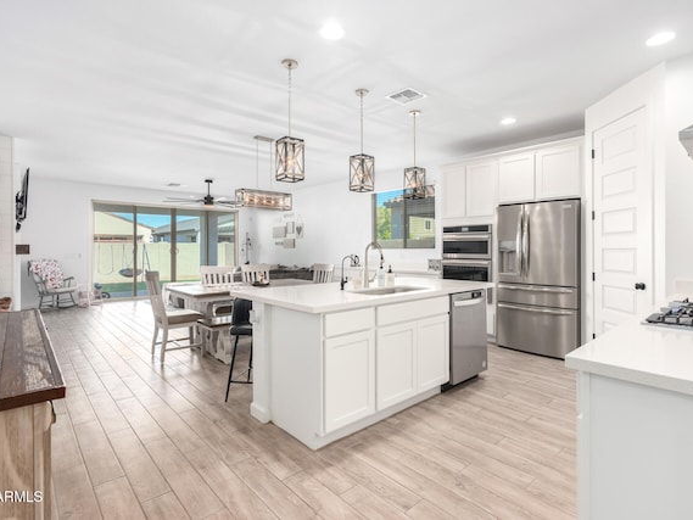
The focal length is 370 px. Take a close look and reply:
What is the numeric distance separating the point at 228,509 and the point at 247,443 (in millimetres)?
589

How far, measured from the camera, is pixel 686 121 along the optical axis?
9.07 ft

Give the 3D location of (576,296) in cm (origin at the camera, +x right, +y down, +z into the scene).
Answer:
(246, 39, 401)

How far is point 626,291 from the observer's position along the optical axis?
3.26 meters

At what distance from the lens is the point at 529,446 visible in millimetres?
2322

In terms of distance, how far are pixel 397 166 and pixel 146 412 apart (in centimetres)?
519

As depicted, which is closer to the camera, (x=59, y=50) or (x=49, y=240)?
(x=59, y=50)

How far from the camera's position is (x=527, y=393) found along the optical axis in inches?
125

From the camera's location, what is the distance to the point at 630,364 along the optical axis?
1.03 m

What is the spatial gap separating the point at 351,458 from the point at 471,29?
2.81 metres

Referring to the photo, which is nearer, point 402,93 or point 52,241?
point 402,93

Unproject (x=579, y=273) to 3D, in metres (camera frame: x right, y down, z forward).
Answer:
(2.49, 0.14, 4.02)

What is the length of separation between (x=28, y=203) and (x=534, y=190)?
883cm

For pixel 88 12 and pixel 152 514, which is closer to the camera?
pixel 152 514

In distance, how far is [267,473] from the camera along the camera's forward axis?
6.73 feet

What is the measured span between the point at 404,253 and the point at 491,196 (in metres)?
2.09

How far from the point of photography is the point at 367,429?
101 inches

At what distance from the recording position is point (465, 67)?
2976 mm

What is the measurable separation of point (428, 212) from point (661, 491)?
5377 millimetres

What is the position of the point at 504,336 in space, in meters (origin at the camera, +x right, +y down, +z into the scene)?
(1.94, 0.94, 4.60)

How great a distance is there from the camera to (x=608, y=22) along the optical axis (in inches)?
93.8

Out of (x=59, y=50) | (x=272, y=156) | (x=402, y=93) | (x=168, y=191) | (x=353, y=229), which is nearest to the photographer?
(x=59, y=50)

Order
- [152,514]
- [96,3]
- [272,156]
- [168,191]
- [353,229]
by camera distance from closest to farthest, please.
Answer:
[152,514]
[96,3]
[272,156]
[353,229]
[168,191]
